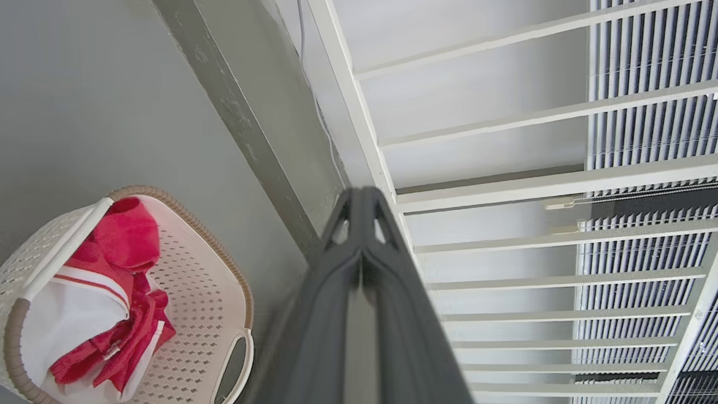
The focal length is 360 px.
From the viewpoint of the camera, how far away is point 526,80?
955 millimetres

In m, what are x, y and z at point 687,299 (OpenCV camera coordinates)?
(0.996, 0.297, 1.081)

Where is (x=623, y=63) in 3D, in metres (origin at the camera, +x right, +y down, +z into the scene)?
(0.543, -0.284, 0.711)

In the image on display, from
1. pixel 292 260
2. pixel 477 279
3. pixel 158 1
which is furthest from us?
pixel 477 279

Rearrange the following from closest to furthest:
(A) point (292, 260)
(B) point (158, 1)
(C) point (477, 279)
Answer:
(B) point (158, 1), (A) point (292, 260), (C) point (477, 279)

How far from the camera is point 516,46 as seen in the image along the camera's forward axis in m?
0.896

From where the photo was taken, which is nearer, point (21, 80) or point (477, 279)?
point (21, 80)

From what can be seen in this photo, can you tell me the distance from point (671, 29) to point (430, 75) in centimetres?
52.2

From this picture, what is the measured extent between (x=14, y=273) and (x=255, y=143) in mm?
498

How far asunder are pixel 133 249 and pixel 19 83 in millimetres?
238

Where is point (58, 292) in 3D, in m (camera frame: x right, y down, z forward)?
(-0.287, 0.087, 0.327)

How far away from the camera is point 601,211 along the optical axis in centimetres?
97.4

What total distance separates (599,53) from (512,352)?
3.663ft

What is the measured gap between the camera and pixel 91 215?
1.015 ft

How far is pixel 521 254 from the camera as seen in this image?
1173mm

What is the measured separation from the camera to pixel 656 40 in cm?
67.4

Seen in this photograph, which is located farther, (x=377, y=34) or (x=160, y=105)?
(x=377, y=34)

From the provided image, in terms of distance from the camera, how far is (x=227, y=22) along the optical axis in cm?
65.4

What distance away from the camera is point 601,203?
96.0 cm

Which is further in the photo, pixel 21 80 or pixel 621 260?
pixel 621 260

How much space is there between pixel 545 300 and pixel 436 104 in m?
0.774

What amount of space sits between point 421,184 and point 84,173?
969mm

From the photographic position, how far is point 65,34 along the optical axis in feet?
1.424
